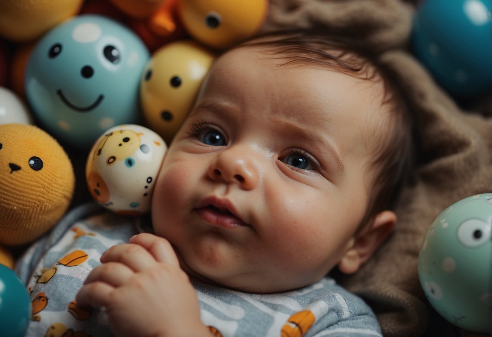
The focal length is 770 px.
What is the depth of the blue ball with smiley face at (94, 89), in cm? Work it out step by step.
Edges: (86, 14), (86, 147)
Real span ≈ 6.6 cm
Span in pixels = 147 − 14 = 133 px
Distance from the camera = focal length × real span / span in pixels = 770 × 6.6 / 133 = 38.2 cm
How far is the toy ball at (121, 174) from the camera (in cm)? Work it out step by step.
Edges: (127, 124), (127, 213)
Real span ≈ 4.2 cm
Span in pixels = 213 − 124 = 89 px
Distance from the camera = focal length × real span / span in pixels = 770 × 4.2 / 89 = 36.3 cm
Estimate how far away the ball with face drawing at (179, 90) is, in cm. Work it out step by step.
Edges: (192, 42), (150, 127)
Real span ≈ 4.8 cm
Span in pixels = √((192 − 150)² + (127 − 42)²) = 95 px
Distance from the camera = focal length × real span / span in pixels = 770 × 4.8 / 95 = 38.9 cm
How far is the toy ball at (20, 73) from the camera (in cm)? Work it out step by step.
Edges: (33, 42), (23, 99)
Real span ≈ 3.1 cm
Span in pixels = √((33 − 23)² + (99 − 42)²) = 58 px
Distance from the camera = focal length × real span / span in pixels = 770 × 3.1 / 58 = 41.2 cm
